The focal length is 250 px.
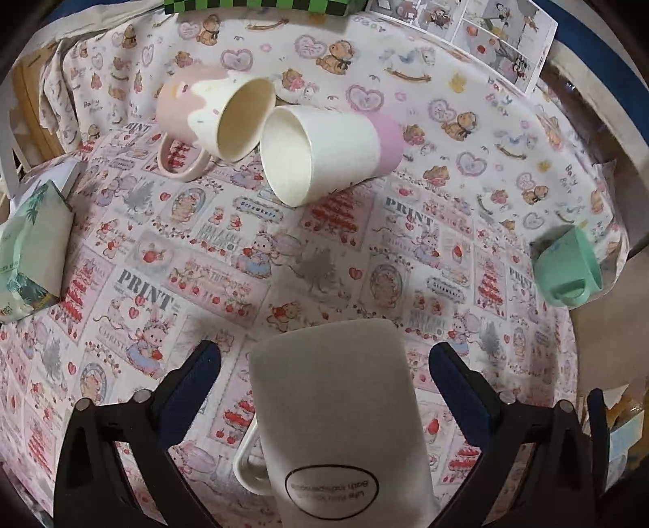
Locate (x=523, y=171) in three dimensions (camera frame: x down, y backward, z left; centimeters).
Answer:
(-10.8, -18.9, -21.7)

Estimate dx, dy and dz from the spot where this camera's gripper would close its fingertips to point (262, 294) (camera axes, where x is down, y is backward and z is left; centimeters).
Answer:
(-1.9, -3.3, 4.0)

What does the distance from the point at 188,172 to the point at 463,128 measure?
0.251 meters

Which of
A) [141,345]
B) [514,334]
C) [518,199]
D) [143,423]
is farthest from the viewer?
[518,199]

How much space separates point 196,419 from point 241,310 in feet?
0.260

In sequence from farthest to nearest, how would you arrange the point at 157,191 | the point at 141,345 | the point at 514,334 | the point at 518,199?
1. the point at 518,199
2. the point at 514,334
3. the point at 157,191
4. the point at 141,345

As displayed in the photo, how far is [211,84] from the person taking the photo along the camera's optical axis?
0.138 m

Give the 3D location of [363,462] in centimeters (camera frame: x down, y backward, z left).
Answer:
(6.6, -6.7, -1.4)

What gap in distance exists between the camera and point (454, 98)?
0.522 feet

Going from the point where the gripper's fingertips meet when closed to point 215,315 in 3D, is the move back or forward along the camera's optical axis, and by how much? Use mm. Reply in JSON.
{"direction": "forward", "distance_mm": 20}

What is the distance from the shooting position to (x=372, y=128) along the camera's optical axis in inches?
6.65

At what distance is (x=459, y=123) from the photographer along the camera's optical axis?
0.179 metres

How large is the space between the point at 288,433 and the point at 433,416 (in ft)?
0.436

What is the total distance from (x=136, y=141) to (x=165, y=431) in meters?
0.296

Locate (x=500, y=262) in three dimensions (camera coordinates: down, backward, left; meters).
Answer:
(-0.011, -0.236, -0.204)

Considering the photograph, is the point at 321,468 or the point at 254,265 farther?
the point at 254,265

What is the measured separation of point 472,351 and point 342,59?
0.906 feet

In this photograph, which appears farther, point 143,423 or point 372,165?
point 372,165

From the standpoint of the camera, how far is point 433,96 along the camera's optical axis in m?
0.165

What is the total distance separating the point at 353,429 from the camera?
7.4 centimetres

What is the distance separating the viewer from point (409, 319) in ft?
0.590

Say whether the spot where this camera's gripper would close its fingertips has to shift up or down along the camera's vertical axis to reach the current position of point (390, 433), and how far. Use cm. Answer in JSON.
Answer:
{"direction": "down", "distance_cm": 2.4}

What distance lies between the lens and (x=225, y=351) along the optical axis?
5.61 inches

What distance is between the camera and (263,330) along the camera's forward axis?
6.08 inches

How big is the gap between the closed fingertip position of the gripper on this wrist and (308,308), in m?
0.039

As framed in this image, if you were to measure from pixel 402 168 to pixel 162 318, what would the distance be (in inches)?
10.55

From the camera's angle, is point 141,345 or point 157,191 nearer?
point 141,345
